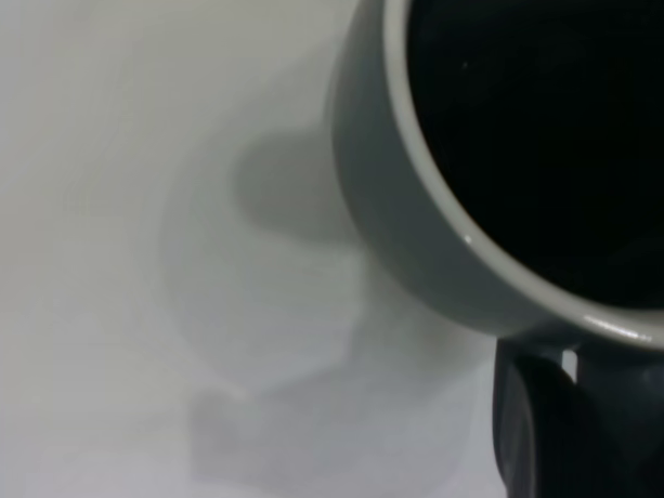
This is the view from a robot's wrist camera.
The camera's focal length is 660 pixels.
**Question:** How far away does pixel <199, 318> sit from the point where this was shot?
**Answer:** Depth: 19.0 cm.

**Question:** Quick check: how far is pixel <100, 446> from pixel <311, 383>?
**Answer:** About 6.3 cm.

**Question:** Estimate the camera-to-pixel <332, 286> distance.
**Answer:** I'd estimate 18.8 cm.

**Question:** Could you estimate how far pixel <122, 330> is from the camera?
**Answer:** Roughly 19.1 cm from the viewpoint.

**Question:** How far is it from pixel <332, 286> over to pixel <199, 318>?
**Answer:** About 3.9 cm apart.

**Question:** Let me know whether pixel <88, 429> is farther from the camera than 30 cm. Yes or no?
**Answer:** No.

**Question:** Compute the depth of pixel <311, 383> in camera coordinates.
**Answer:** 19.0 cm from the camera.

